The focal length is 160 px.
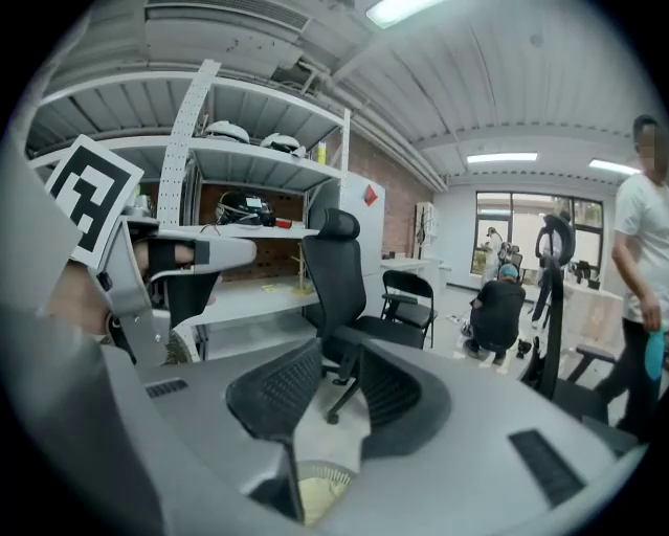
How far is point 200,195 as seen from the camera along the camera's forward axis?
933 millimetres

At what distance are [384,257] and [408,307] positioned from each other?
3.736 feet

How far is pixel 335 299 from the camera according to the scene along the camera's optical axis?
2.718ft

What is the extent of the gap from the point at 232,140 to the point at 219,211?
0.406 m

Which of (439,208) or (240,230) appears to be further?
(439,208)

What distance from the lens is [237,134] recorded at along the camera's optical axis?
1.978ft

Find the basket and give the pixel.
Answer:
(333, 477)

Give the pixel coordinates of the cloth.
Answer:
(314, 497)

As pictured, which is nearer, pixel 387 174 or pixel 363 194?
pixel 363 194

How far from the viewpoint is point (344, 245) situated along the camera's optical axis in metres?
0.989

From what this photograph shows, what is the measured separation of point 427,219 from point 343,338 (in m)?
3.078

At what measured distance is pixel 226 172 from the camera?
2.882ft

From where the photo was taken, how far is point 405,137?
211.1cm

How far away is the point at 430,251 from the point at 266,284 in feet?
11.250

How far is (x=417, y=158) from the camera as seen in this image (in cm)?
221.2

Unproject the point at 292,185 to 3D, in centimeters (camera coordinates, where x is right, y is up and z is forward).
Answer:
(-36.8, 71.2, 125.6)

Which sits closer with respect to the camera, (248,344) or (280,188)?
(248,344)

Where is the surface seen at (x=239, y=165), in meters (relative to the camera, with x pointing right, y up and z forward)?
(-0.614, 0.645, 0.816)

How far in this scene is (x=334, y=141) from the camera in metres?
1.638
